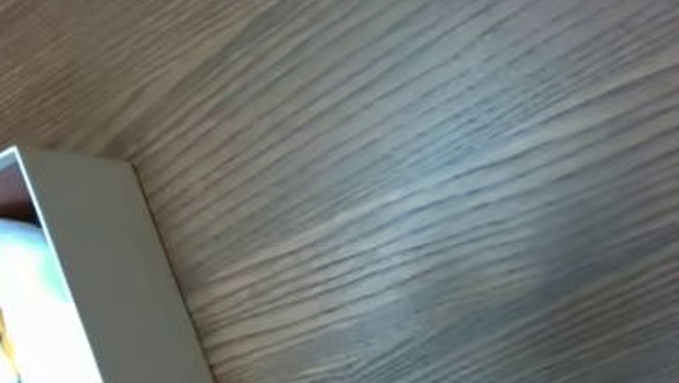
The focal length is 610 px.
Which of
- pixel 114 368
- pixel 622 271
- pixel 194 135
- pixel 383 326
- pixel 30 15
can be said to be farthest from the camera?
pixel 30 15

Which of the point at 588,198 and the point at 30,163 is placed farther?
the point at 588,198

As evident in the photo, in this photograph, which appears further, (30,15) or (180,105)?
(30,15)

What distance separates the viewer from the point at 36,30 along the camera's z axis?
37.7cm

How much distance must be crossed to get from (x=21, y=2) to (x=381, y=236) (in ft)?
0.903

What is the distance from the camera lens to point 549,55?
11.85 inches

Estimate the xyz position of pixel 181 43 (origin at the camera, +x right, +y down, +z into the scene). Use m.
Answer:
(-0.092, -0.085, 0.351)

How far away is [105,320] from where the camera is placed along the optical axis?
267 mm

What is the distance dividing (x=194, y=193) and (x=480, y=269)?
16.2cm

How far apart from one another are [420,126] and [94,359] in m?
0.191

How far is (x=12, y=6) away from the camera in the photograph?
0.382 m

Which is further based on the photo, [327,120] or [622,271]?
[327,120]

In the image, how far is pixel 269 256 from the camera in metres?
0.331

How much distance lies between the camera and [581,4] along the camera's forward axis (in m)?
0.299

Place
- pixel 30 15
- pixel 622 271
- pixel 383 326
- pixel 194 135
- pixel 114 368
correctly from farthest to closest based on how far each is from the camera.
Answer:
1. pixel 30 15
2. pixel 194 135
3. pixel 383 326
4. pixel 622 271
5. pixel 114 368

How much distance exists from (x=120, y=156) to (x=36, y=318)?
11.0 centimetres

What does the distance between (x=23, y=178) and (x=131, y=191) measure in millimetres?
67

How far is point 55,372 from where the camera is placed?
0.284 metres

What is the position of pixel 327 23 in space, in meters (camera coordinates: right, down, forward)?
(-0.007, -0.090, 0.330)

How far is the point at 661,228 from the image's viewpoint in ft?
0.934

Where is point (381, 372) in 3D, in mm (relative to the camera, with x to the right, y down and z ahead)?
(21, 94, 313)

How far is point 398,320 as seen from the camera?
31.2 cm

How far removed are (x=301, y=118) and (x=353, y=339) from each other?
12.1 cm
